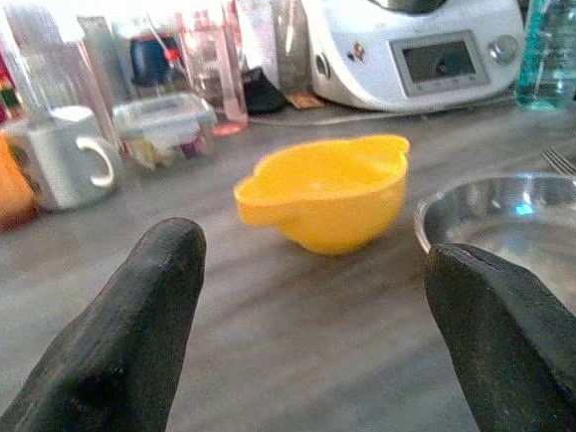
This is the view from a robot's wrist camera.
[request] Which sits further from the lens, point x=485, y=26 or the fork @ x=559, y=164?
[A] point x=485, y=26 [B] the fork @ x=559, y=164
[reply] A
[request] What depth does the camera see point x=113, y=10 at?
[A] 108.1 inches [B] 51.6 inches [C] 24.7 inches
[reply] C
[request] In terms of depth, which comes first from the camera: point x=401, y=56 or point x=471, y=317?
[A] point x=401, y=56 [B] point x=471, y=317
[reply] B
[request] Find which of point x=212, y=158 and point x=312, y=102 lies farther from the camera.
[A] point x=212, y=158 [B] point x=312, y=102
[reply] B
